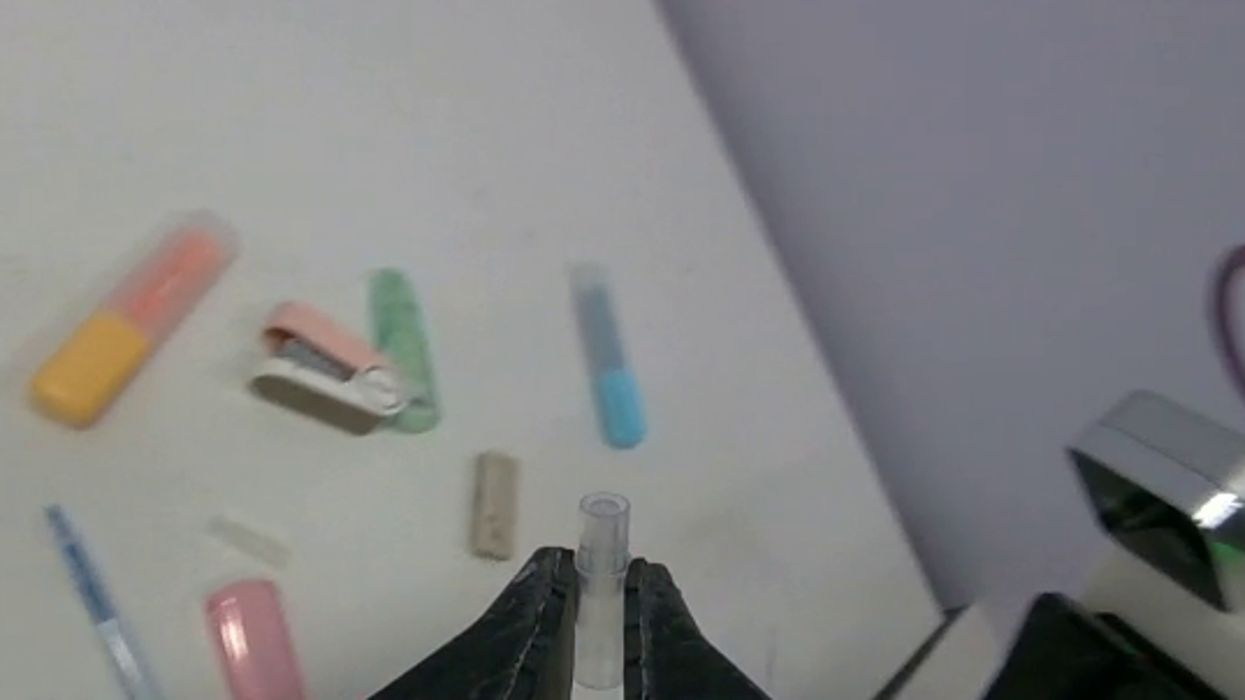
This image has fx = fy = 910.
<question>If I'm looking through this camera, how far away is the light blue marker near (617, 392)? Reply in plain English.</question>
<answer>0.536 m from the camera.</answer>
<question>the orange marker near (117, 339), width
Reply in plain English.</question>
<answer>Maybe 0.026 m.</answer>
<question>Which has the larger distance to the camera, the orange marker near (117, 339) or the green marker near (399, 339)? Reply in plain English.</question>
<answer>The more distant is the green marker.</answer>
